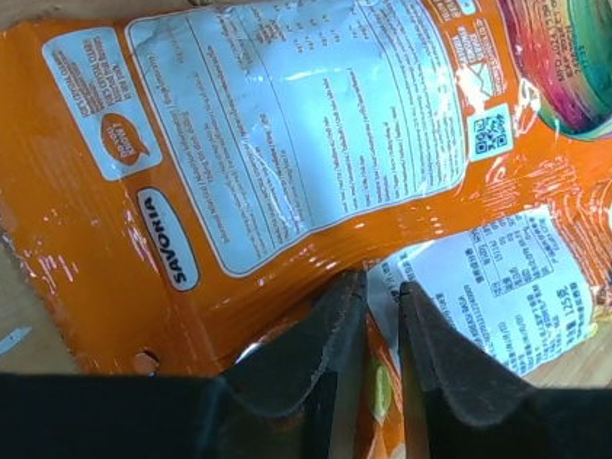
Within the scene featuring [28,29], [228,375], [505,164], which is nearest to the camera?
[228,375]

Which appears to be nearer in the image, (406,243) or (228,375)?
(228,375)

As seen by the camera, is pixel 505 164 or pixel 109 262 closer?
pixel 109 262

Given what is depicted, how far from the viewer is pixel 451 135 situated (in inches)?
5.15

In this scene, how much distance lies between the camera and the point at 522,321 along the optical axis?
0.151m

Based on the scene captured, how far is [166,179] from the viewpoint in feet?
0.380

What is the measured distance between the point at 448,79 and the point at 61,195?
85 millimetres

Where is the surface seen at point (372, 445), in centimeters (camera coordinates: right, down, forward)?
(1.7, 5.3, 13.9)

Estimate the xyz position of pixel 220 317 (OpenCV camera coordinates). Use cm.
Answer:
(-1.8, 1.8, 12.3)

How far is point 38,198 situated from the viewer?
0.113 meters

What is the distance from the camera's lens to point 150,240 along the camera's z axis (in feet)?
0.387

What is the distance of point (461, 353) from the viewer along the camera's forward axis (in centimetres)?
9.3

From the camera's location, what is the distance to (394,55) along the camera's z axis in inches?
4.83

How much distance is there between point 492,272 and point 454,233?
0.016m

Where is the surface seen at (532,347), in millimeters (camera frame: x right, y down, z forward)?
(64, 33, 154)

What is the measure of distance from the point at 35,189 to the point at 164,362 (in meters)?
0.042

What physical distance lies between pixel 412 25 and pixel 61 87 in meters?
0.073

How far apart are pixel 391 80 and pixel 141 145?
0.176ft

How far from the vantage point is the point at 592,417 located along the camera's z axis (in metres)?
0.032

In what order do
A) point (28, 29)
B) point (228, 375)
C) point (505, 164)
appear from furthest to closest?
point (505, 164) > point (28, 29) > point (228, 375)

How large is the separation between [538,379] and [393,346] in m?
0.098

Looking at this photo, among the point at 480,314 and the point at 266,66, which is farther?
the point at 480,314

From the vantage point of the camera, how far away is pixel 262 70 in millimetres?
117
